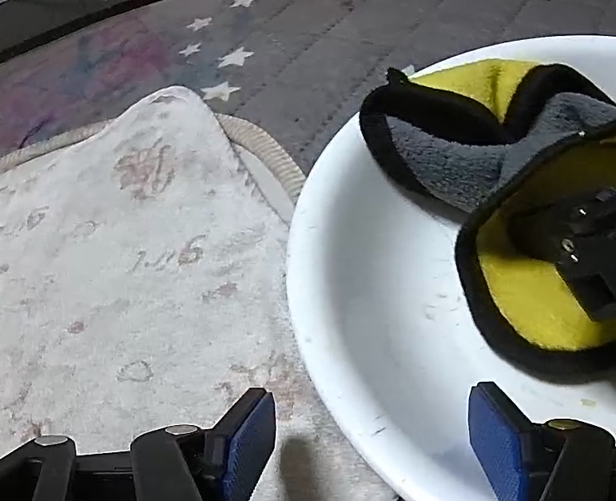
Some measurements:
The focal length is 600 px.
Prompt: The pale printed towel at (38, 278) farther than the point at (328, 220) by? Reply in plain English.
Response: Something like 7.5cm.

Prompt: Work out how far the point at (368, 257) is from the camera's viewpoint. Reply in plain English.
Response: I'd estimate 19.6cm.

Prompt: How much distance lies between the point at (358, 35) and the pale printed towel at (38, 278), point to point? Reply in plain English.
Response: Somewhere around 23.3cm.

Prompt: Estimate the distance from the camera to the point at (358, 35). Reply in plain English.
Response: Close to 35.3cm.

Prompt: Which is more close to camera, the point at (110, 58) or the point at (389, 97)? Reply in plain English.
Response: I'd say the point at (389, 97).

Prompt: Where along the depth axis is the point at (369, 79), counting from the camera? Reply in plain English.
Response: The camera is 31.4cm from the point at (369, 79).

